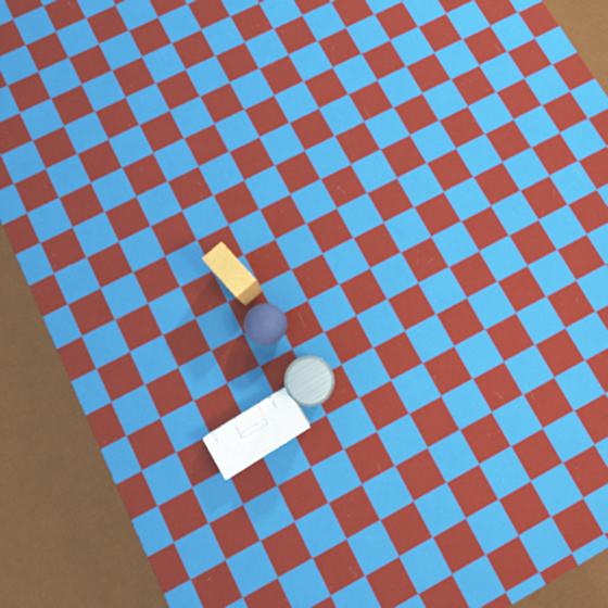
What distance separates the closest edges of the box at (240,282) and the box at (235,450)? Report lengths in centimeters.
15 centimeters
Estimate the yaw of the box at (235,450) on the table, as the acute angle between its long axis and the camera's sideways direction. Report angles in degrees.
31°
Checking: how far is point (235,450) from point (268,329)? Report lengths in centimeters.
18 centimeters
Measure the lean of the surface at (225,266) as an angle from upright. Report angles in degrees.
90°
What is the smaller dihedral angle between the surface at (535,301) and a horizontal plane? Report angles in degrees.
0°
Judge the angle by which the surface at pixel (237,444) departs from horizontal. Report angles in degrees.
0°
